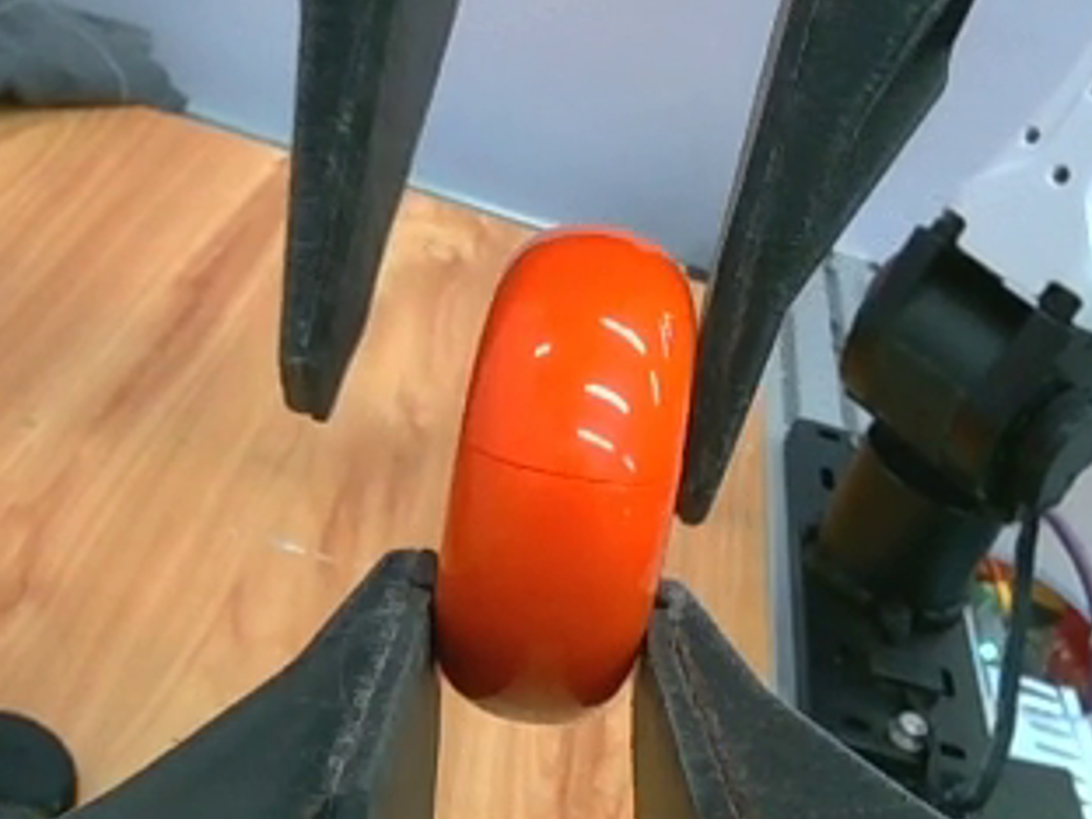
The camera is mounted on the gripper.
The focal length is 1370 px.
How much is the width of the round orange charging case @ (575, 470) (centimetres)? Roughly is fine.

2 centimetres

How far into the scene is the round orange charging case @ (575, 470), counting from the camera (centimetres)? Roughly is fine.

11 centimetres

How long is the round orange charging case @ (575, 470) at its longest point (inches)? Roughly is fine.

2 inches

